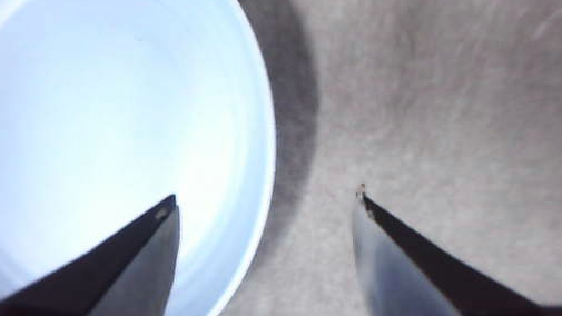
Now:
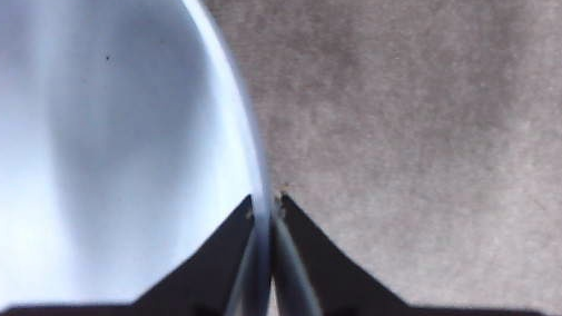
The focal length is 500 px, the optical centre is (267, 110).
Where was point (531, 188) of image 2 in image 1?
[323, 178]
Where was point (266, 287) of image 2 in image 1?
on the gripper
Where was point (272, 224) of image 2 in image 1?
on the gripper
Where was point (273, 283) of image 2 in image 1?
on the gripper
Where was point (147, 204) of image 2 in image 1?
out of view
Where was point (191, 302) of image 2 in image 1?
on the gripper
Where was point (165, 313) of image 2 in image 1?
on the gripper
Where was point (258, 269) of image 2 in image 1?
on the gripper
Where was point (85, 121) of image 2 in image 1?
out of view
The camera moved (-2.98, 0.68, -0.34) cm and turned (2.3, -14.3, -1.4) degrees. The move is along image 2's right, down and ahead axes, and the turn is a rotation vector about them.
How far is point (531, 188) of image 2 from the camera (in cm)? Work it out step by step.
Match in image 1: (323, 178)
Lens distortion: small
With the camera's turn undone = (323, 178) rotated by (-2.3, 14.3, 1.4) degrees = (455, 207)
Disparity in x = 455 - 531 = -76 px
Pixels from centre = 455 - 267 = 188 px
Depth = (focal length * move right - pixels from centre * move ahead) / disparity = (500 * (-2.98) - 188 * (-0.34)) / (-76) = (-1490 - (-63.92)) / (-76) = -1426.08 / (-76) = 18.8 cm
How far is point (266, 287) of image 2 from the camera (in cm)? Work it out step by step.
Match in image 1: it moves with the camera, so can't triangulate
Depth by eye ≈ 11.6 cm
